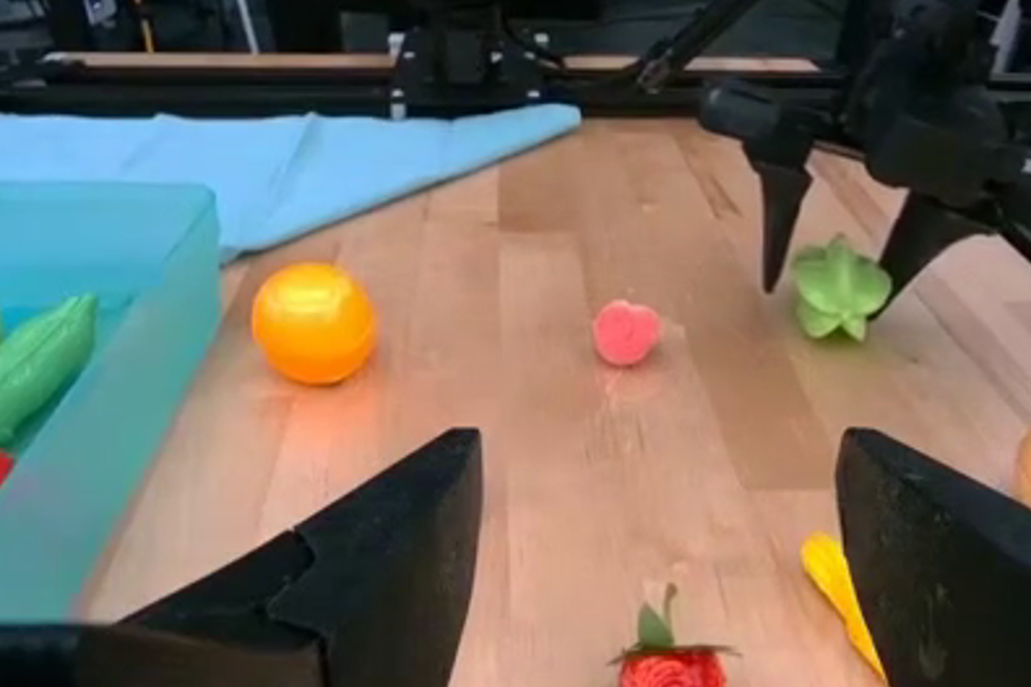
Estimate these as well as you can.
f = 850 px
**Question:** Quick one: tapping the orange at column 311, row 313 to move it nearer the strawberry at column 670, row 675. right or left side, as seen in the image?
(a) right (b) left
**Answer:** b

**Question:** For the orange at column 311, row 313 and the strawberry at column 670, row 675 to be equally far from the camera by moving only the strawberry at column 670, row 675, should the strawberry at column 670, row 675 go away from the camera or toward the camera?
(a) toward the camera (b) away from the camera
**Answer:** b

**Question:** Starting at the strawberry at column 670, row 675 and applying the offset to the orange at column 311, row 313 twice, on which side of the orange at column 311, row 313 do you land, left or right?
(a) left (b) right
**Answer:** a

